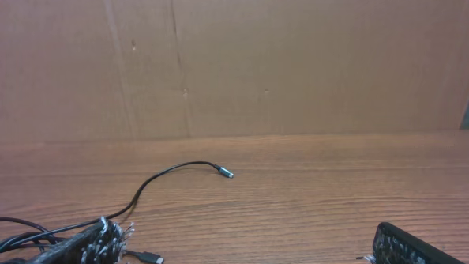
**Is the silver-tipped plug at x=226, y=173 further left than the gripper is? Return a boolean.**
true

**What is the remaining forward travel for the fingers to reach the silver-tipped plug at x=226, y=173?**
33.2 cm

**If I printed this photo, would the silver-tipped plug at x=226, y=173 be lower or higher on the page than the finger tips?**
higher

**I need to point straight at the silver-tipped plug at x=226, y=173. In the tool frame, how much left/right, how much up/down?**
left: 4.5 cm / down: 18.0 cm

